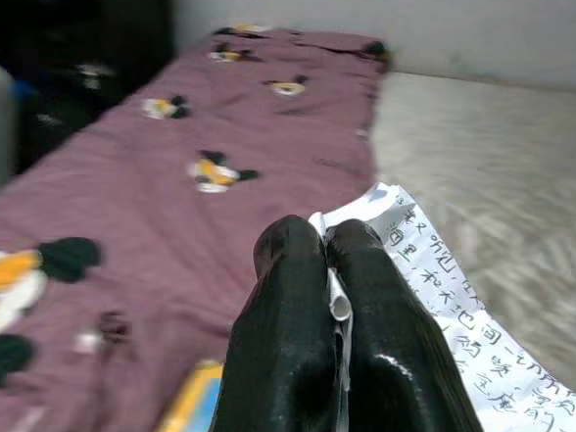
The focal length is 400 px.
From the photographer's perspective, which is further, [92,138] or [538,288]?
[92,138]

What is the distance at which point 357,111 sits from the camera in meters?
0.96

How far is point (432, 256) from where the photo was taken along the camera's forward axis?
118mm

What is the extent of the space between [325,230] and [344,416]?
0.05 metres

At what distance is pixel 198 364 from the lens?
401 millimetres

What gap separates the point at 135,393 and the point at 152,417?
0.03 meters

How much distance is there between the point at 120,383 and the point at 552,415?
36.0 centimetres

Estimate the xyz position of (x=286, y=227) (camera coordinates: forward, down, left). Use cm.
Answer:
(8.7, 0.3, 0.0)

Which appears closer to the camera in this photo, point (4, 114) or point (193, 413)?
point (193, 413)

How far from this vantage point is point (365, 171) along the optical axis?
2.541ft

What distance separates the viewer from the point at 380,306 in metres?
0.06

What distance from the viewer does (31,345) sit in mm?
434

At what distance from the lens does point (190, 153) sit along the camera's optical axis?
785 mm

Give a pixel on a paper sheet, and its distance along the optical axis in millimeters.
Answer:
[446,281], 118 millimeters

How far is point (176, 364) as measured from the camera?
1.270 ft

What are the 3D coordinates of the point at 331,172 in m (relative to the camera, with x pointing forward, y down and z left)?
(0.751, -0.081, -0.082)

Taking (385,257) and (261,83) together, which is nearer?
(385,257)

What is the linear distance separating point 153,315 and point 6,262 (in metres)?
0.26
